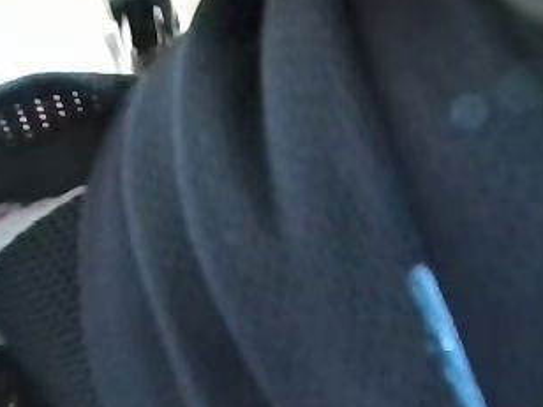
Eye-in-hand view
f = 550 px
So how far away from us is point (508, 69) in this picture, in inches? 2.2 inches
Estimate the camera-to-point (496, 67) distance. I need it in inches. 2.2 inches
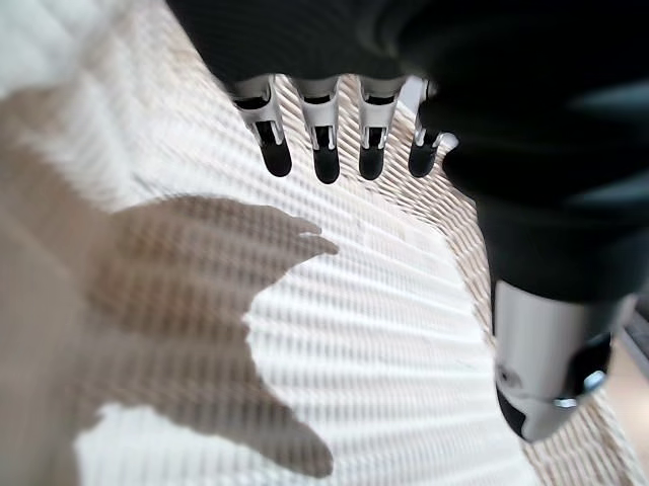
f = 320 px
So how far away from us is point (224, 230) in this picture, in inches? 6.0 inches
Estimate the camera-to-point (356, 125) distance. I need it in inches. 9.1 inches
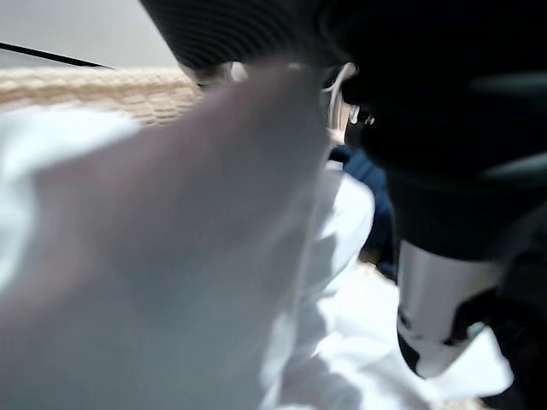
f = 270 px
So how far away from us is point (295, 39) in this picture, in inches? 2.6 inches
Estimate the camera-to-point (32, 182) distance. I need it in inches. 5.8 inches
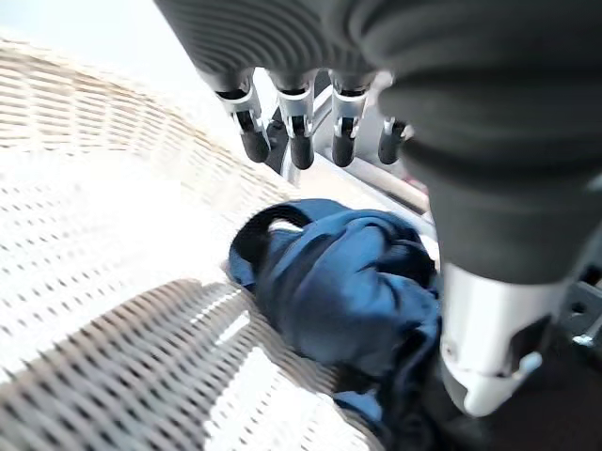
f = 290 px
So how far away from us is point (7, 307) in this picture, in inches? 4.3 inches
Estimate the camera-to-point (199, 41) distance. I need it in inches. 3.0 inches
